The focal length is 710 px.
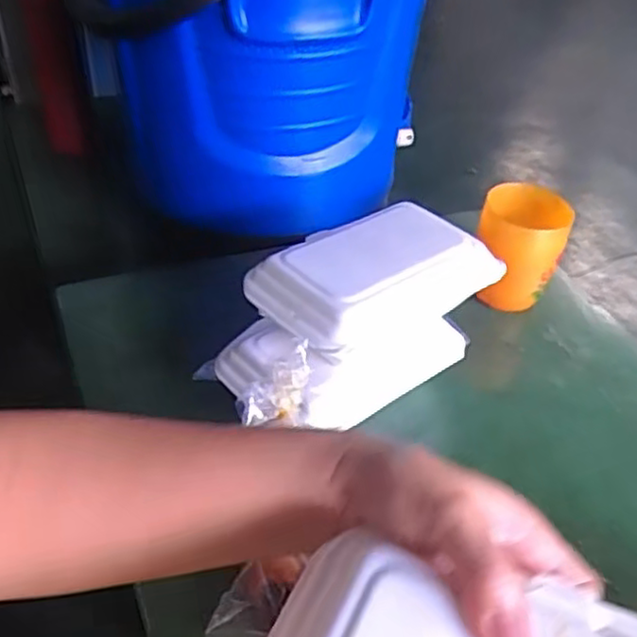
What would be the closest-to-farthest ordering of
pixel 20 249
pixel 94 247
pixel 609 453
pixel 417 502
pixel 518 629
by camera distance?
pixel 518 629 → pixel 417 502 → pixel 609 453 → pixel 94 247 → pixel 20 249

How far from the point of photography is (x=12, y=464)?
0.31 metres

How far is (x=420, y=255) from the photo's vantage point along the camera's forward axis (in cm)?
52.0

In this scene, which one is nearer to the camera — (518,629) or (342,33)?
(518,629)

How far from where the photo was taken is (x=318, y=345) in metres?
0.47

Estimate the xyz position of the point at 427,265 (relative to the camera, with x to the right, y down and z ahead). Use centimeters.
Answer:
(8.0, -3.9, 51.7)

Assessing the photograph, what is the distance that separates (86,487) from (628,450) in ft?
1.42

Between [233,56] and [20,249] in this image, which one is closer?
[233,56]

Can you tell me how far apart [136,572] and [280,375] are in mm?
160

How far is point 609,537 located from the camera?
0.50m

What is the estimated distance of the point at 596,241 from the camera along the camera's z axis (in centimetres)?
187.6

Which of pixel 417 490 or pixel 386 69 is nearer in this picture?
pixel 417 490

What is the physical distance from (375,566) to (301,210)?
0.56 m

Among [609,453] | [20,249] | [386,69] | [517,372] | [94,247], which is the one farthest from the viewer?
[20,249]

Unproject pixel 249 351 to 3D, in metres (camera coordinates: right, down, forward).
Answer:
(-0.053, 0.025, 0.540)

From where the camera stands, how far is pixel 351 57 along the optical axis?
664 millimetres

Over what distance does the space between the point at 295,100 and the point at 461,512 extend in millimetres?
506

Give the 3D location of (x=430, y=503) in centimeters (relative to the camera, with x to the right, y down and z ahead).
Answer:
(4.2, 6.9, 26.0)

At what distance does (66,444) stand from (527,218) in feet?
1.57

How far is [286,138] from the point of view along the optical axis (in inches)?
27.45

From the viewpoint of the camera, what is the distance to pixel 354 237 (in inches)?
20.98

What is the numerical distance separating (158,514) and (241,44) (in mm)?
450

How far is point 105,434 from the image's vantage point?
33.3cm
